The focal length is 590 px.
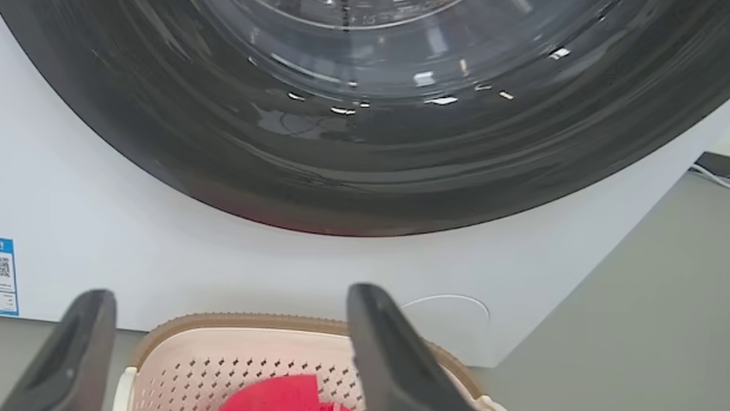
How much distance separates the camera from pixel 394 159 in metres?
0.404

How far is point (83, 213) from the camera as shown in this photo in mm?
429

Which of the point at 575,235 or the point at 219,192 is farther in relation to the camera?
the point at 575,235

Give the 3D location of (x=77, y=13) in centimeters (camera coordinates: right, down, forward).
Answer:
(-15.9, -10.8, 30.1)

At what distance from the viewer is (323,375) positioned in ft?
1.654

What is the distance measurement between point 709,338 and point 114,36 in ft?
2.934

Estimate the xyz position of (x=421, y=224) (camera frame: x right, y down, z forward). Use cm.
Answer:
(3.9, 1.4, 43.5)

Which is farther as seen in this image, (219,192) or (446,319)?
(446,319)

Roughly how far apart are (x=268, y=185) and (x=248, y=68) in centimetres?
8.1

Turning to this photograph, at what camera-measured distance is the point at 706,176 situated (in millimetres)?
1215

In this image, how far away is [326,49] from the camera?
386 millimetres

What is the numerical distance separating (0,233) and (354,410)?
0.352 meters

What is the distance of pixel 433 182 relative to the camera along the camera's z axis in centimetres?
41.6

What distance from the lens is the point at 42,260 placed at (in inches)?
18.05

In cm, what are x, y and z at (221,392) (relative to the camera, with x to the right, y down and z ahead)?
(-12.0, 15.9, 47.6)

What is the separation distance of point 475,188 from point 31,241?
353mm

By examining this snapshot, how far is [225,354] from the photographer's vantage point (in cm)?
45.7

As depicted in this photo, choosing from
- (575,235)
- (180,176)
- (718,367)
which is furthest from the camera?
(718,367)

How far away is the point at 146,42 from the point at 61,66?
52 mm

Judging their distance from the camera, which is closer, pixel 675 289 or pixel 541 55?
pixel 541 55

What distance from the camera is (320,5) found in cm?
37.8

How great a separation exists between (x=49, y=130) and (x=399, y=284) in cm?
32.7

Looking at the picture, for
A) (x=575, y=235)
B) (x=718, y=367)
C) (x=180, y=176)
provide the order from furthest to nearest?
(x=718, y=367) → (x=575, y=235) → (x=180, y=176)
